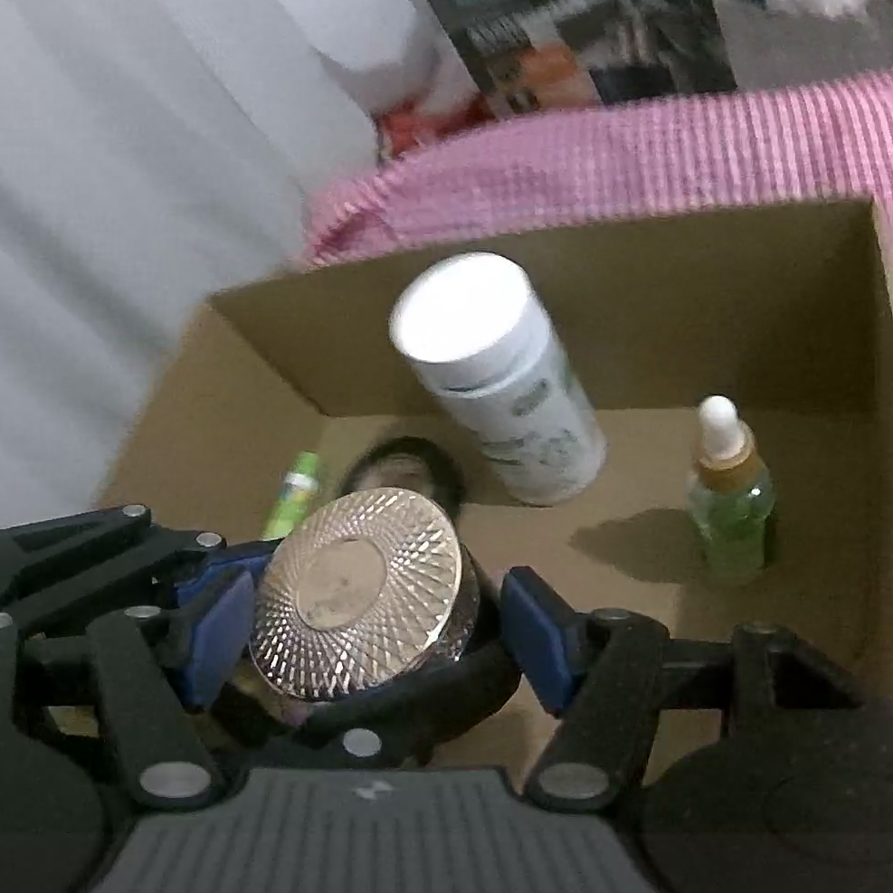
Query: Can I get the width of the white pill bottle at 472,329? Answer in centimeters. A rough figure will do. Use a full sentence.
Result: From the image, the width of the white pill bottle at 472,329 is estimated at 5 centimeters.
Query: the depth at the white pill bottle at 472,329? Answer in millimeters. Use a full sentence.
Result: The z-distance from the camera to the white pill bottle at 472,329 is 238 millimeters.
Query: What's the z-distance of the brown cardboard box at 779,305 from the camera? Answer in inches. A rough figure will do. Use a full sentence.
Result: Looking through the camera, the brown cardboard box at 779,305 is about 8 inches away.
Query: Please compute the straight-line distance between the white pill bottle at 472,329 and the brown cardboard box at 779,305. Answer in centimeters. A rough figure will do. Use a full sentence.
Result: The segment joining the white pill bottle at 472,329 and the brown cardboard box at 779,305 has a length of 12 centimeters.
